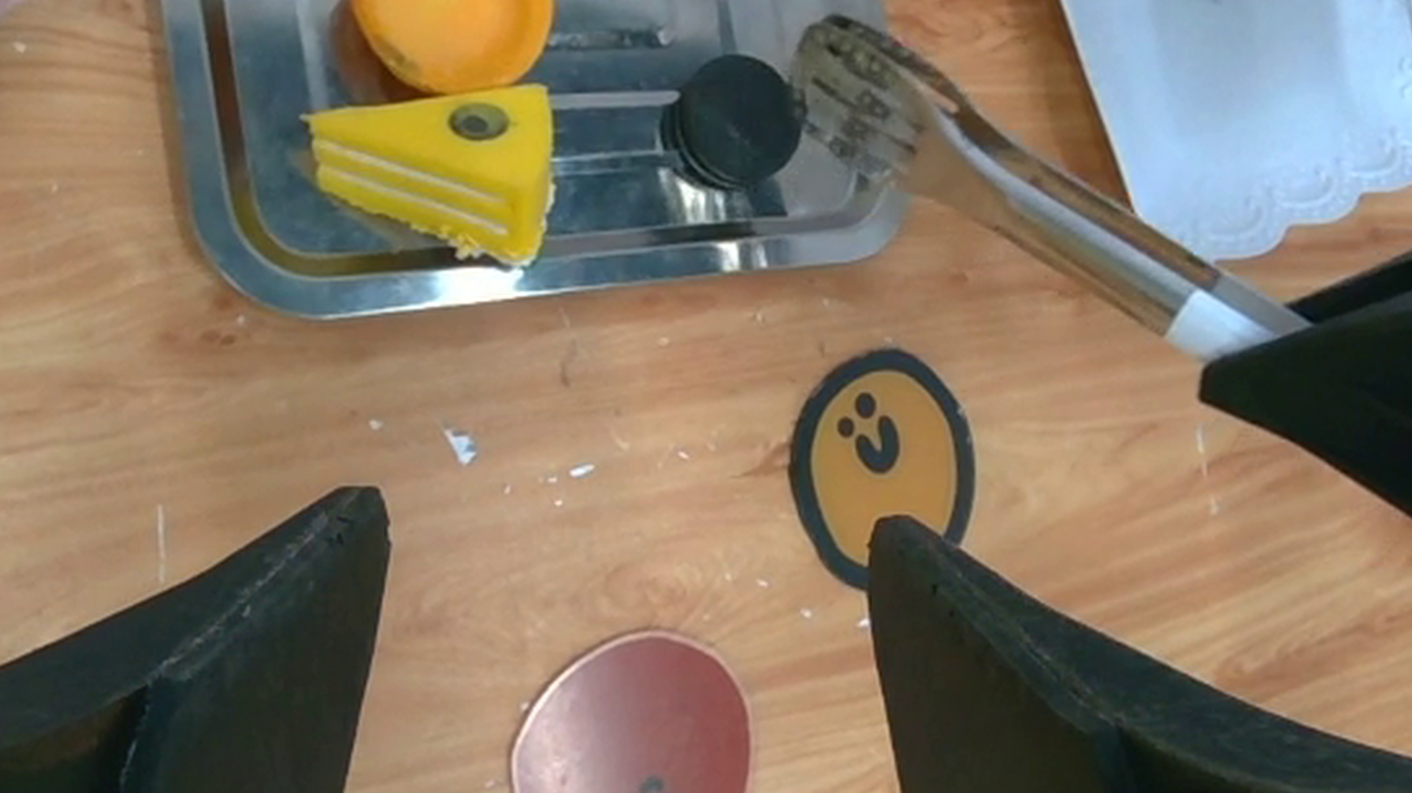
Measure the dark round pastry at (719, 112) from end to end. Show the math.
Real size ≈ 4.5 cm
Endpoints: (687, 79), (777, 170)
Size in pixels = √((777 - 687)² + (170 - 79)²) = 128 px
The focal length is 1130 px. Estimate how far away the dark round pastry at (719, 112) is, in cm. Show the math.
Depth = focal length · real size / size in pixels = 1130 · 4.5 / 128 = 39.7 cm
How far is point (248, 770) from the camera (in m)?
0.098
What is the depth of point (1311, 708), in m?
0.506
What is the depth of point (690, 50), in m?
0.407
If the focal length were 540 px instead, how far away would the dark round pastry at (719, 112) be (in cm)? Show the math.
Depth = focal length · real size / size in pixels = 540 · 4.5 / 128 = 19.0 cm
